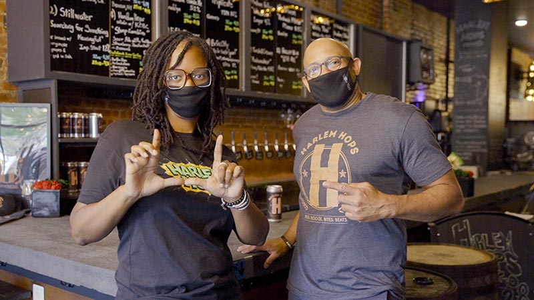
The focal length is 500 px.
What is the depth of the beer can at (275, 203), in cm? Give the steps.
Opposite edges: (274, 184), (274, 222)
True span: about 20.1 cm
Span in pixels = 222 - 184 = 38 px
Depth = focal length * true span / span in pixels = 500 * 20.1 / 38 = 264.5 cm
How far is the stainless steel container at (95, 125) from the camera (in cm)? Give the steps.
Opposite edges: (95, 112), (95, 138)
True span: about 16.9 cm
Span in pixels = 138 - 112 = 26 px
Depth = focal length * true span / span in pixels = 500 * 16.9 / 26 = 325.0 cm
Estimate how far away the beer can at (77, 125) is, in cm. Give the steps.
Opposite edges: (76, 112), (77, 138)
True span: about 16.3 cm
Span in pixels = sqrt((77 - 76)^2 + (138 - 112)^2) = 26 px
Depth = focal length * true span / span in pixels = 500 * 16.3 / 26 = 313.5 cm
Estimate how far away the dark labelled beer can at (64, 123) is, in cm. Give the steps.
Opposite edges: (64, 112), (65, 137)
True span: about 16.2 cm
Span in pixels = sqrt((65 - 64)^2 + (137 - 112)^2) = 25 px
Depth = focal length * true span / span in pixels = 500 * 16.2 / 25 = 324.0 cm
